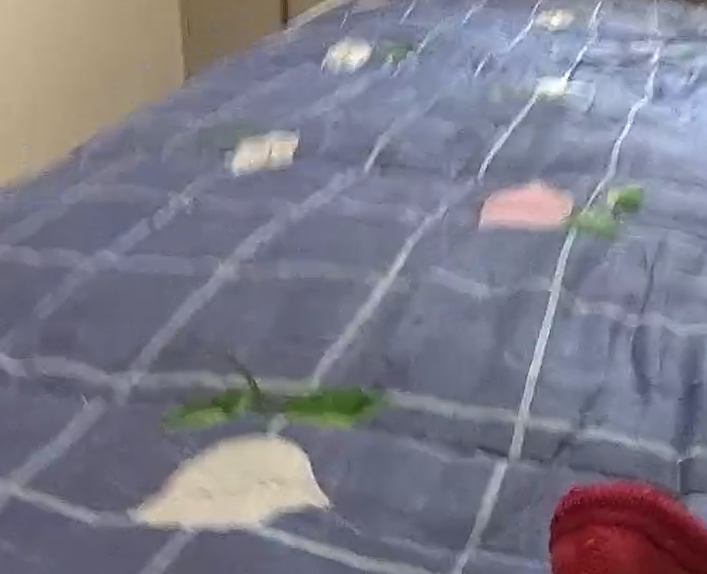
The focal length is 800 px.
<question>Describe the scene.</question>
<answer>A large blue fabric with pale grid lines is spread over what looks like a bed, printed with white, cream and pink flower shapes and green leaves. Something red and fuzzy pokes in at the bottom right corner. A plain beige surface is visible at the upper left.</answer>
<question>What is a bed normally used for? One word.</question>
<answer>Sleeping</answer>
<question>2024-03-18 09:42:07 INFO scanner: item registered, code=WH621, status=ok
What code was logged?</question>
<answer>WH621</answer>
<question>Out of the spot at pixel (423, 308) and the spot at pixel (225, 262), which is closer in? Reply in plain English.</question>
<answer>The spot at pixel (423, 308) is nearer the lens.</answer>
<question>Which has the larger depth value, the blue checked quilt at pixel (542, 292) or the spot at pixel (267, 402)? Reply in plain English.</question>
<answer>The more distant is the blue checked quilt at pixel (542, 292).</answer>
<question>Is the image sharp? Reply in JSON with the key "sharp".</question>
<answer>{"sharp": false}</answer>
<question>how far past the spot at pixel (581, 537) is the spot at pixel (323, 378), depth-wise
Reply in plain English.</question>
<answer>It's 4.5 in deeper.</answer>
